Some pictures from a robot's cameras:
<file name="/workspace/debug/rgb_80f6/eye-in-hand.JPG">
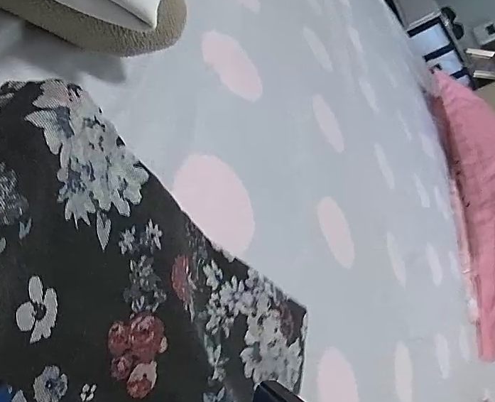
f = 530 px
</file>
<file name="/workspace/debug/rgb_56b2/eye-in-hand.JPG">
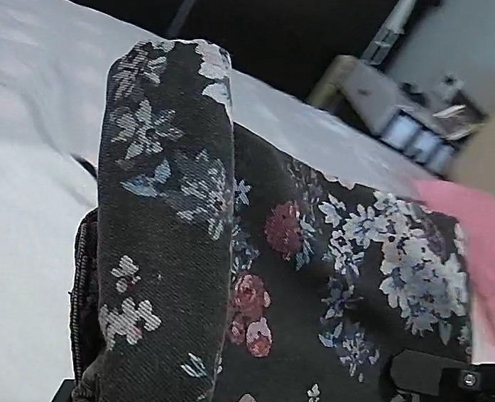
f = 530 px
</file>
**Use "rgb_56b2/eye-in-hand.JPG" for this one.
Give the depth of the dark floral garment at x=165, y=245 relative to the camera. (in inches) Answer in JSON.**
{"answer_in": 4.2}

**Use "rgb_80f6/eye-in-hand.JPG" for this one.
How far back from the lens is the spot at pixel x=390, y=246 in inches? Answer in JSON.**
{"answer_in": 23.3}

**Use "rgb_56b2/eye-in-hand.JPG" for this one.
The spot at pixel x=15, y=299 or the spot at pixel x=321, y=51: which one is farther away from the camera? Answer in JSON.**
{"answer": "spot at pixel x=321, y=51"}

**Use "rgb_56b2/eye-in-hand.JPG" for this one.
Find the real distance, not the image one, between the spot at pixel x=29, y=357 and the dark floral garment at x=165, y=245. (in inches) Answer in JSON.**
{"answer_in": 9.2}

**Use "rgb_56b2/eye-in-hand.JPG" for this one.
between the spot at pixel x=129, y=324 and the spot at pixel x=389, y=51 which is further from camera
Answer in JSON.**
{"answer": "spot at pixel x=389, y=51"}

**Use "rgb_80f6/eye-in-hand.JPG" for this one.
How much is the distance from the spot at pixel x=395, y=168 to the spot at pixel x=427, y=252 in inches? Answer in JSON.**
{"answer_in": 5.0}

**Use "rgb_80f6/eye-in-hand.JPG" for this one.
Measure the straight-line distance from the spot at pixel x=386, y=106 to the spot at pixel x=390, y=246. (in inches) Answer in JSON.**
{"answer_in": 12.8}

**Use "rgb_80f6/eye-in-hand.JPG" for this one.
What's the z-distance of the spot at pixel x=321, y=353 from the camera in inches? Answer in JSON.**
{"answer_in": 14.5}

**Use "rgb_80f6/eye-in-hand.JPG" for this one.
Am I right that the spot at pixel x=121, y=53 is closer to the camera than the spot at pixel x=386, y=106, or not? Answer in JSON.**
{"answer": true}

